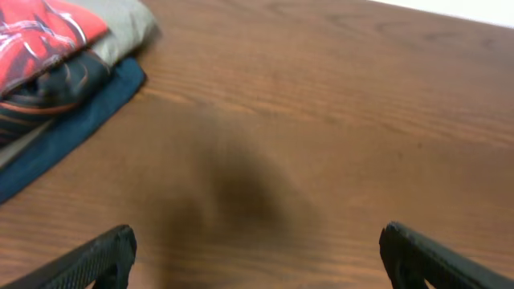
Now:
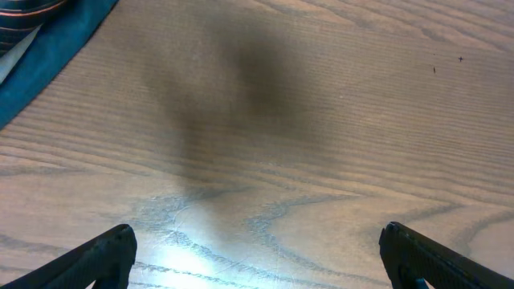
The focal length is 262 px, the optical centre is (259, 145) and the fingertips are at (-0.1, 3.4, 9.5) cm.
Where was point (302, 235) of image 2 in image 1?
out of view
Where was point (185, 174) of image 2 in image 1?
[170, 266]
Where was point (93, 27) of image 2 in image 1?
[95, 126]
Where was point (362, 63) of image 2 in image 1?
[336, 152]
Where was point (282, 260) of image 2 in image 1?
out of view
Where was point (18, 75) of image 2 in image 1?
[16, 166]
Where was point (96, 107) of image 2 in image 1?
[83, 198]
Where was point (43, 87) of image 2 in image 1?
[32, 180]
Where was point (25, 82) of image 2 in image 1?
[18, 173]
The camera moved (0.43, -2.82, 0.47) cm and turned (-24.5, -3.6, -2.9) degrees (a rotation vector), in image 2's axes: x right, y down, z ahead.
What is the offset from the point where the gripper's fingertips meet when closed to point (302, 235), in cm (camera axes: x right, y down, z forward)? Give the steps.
Same point in image 1: out of view, so can't triangulate
Estimated depth ≈ 24.0 cm
Right of the camera = (x − centre x) × depth / focal length = (302 − 259) × 24.0 / 262 = 3.9 cm
Down from the camera = (y − centre y) × depth / focal length = (235 − 145) × 24.0 / 262 = 8.2 cm
Offset = (right, down, depth) − fingertips = (3.9, 8.2, 24.0) − (-0.1, 3.4, 9.5) = (4.0, 4.8, 14.5) cm
Would closing now pinch that exact spot? no
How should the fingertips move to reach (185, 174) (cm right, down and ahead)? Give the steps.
Same point in image 1: (170, 266)
Lens distortion: small
Without the rotation = (170, 266) rotated by (24.5, 3.6, 2.9) degrees = (192, 142)
Disparity in y = 142 − 174 = -32 px
Pixels from centre = 142 − 145 = -3 px
Depth = (focal length × move down − pixels from centre × move ahead) / disparity = (262 × (-2.82) − (-3) × 0.47) / (-32) = (-738.84 − (-1.41)) / (-32) = -737.43 / (-32) = 23.0 cm
Right of the camera = (x − centre x) × depth / focal length = (185 − 259) × 23.0 / 262 = -6.5 cm
Down from the camera = (y − centre y) × depth / focal length = (174 − 145) × 23.0 / 262 = 2.5 cm
Offset = (right, down, depth) − fingertips = (-6.5, 2.5, 23.0) − (-0.1, 3.4, 9.5) = (-6.4, -0.9, 13.5) cm
Would closing now pinch that exact spot? no
